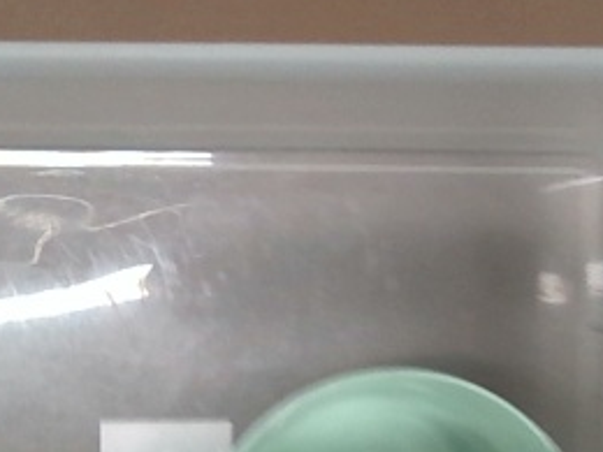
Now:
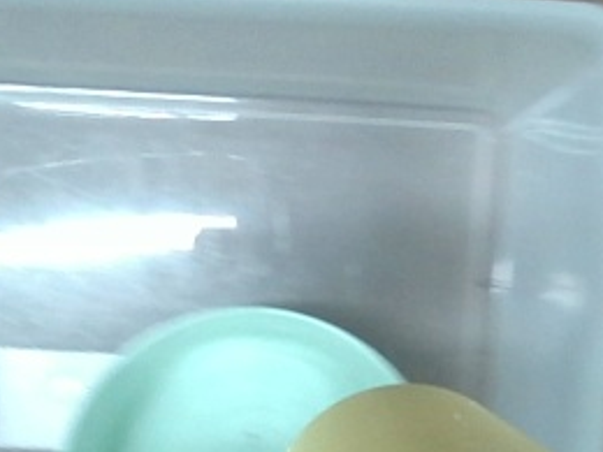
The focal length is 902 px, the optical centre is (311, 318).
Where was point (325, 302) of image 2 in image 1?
[441, 354]
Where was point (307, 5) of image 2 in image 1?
[468, 65]
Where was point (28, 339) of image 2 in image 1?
[135, 411]
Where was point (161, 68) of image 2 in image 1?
[268, 125]
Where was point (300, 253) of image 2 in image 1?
[410, 306]
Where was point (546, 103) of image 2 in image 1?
out of view
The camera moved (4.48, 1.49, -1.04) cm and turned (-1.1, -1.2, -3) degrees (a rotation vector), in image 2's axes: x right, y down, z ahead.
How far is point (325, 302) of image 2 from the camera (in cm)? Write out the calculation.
Match in image 1: (441, 354)
Lens distortion: small
Without the rotation = (441, 354) rotated by (1.1, 1.2, 3) degrees = (459, 344)
Disparity in x = 459 - 325 = 134 px
Pixels from centre = 459 - 311 = 148 px
Depth = (focal length × move right - pixels from centre × move ahead) / disparity = (902 × 4.48 - 148 × (-1.04)) / 134 = (4040.96 - (-153.92)) / 134 = 4194.88 / 134 = 31.3 cm
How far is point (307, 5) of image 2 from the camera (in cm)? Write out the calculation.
Match in image 1: (468, 65)
Lens distortion: small
Without the rotation = (468, 65) rotated by (1.1, 1.2, 3) degrees = (502, 54)
Disparity in x = 502 - 307 = 195 px
Pixels from centre = 502 - 311 = 191 px
Depth = (focal length × move right - pixels from centre × move ahead) / disparity = (902 × 4.48 - 191 × (-1.04)) / 195 = (4040.96 - (-198.64)) / 195 = 4239.6 / 195 = 21.7 cm
